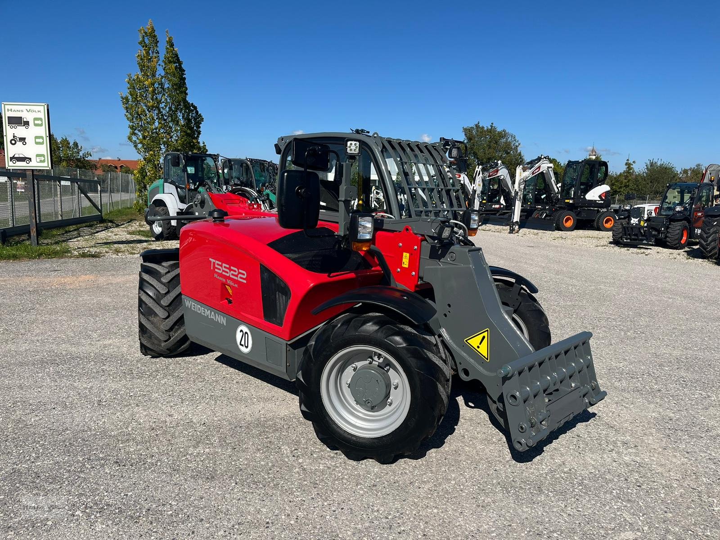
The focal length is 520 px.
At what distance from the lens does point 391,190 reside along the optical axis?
13.2 ft

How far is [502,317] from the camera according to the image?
3447mm

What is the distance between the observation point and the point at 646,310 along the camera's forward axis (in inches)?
321

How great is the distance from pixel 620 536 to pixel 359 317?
1.87 m

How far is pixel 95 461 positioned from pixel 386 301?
7.03 ft

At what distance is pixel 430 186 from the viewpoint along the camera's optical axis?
175 inches

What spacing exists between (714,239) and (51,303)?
15519 millimetres

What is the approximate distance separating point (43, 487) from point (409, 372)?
226 cm

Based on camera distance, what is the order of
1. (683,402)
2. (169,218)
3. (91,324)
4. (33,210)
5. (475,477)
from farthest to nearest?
1. (33,210)
2. (91,324)
3. (169,218)
4. (683,402)
5. (475,477)

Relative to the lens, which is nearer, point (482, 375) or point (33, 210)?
point (482, 375)

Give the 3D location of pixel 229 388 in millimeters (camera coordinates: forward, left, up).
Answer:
(4578, 1149, -1038)

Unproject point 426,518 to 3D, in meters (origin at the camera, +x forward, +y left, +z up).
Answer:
(2.86, -0.37, -1.37)

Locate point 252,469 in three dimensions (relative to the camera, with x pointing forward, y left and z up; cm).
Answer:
(330, 68, -126)

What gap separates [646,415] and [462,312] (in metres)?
2.05

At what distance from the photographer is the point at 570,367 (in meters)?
3.48

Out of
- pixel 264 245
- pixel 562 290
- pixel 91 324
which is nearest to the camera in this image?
pixel 264 245

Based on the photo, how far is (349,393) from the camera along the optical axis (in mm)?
3521

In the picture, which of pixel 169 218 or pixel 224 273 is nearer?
pixel 224 273

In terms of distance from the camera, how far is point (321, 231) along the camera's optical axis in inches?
154

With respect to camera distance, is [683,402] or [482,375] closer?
[482,375]

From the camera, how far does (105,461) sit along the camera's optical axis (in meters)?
3.36

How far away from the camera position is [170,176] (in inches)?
613

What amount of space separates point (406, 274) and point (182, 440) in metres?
1.97
